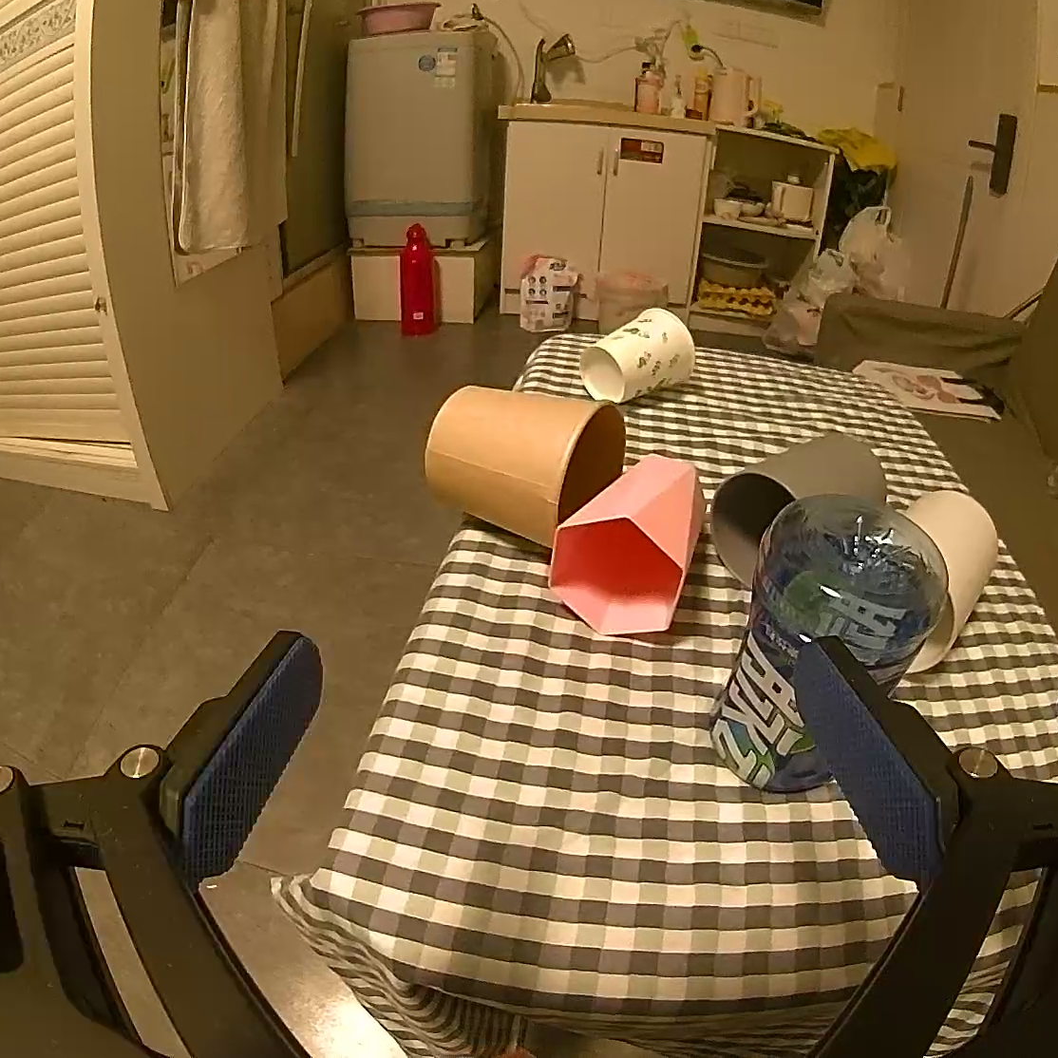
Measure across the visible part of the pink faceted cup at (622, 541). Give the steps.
Actual size: about 6.1 cm
Edges: (562, 523), (691, 562)
Apparent size = sqrt((691 - 562)^2 + (562 - 523)^2) = 135 px
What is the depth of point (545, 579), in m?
0.308
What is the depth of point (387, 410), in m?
1.490
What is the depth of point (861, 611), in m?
0.156
